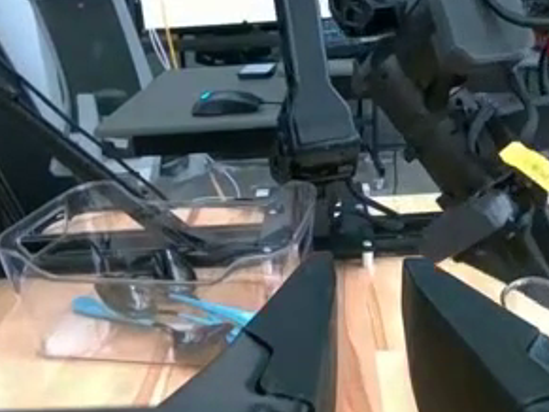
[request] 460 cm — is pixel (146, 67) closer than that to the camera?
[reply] Yes.
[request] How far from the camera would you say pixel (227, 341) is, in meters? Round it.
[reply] Around 0.53 m.
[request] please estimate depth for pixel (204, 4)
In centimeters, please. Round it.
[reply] Around 304 cm.
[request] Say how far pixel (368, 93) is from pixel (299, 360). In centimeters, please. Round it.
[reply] Around 37 cm.
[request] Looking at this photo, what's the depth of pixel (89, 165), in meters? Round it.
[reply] Around 0.66 m.
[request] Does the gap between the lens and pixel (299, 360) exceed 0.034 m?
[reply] Yes.
